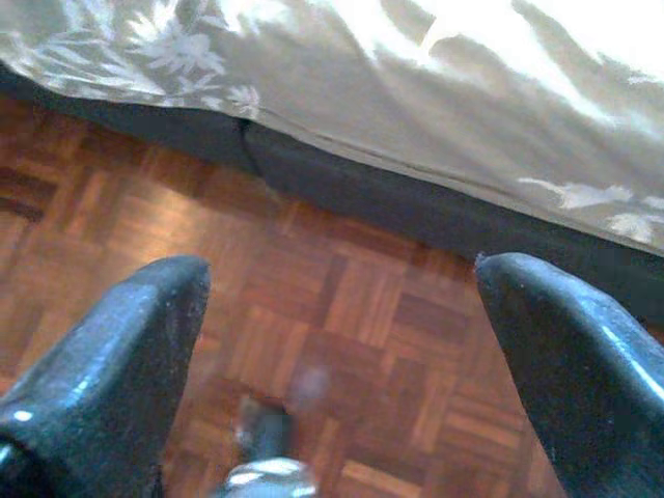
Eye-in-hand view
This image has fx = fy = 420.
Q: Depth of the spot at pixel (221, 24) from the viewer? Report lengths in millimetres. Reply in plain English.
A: The spot at pixel (221, 24) sits 375 mm from the camera.
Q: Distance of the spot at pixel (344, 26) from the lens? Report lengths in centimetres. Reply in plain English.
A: The distance between the lens and the spot at pixel (344, 26) is 35.8 cm.
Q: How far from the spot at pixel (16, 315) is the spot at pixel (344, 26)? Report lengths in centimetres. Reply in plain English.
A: The vector from the spot at pixel (344, 26) to the spot at pixel (16, 315) has a length of 73.0 cm.
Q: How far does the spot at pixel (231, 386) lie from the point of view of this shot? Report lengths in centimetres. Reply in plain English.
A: Seen from the camera, the spot at pixel (231, 386) lies at a depth of 70.5 cm.
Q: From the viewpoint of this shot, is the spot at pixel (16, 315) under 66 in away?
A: Yes
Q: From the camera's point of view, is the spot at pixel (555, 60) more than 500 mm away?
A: No
